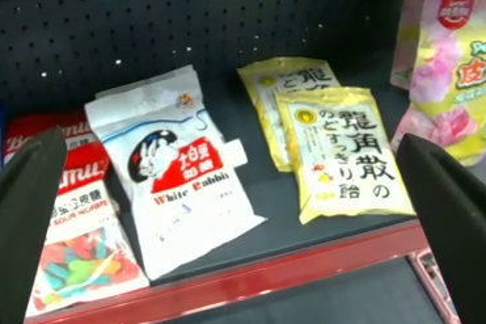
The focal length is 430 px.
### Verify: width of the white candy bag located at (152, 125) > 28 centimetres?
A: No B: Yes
A

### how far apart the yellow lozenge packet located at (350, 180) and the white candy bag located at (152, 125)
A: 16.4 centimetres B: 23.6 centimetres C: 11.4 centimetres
B

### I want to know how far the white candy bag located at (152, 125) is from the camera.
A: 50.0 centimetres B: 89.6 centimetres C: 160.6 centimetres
A

